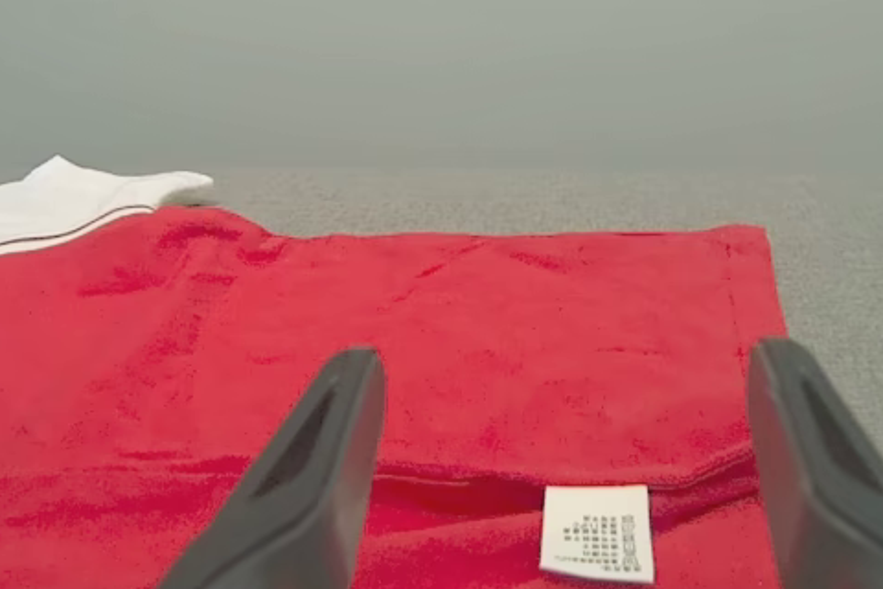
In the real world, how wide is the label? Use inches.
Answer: 1.0 inches.
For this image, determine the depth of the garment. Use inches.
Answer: 11.0 inches.
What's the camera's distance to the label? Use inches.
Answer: 8.5 inches.
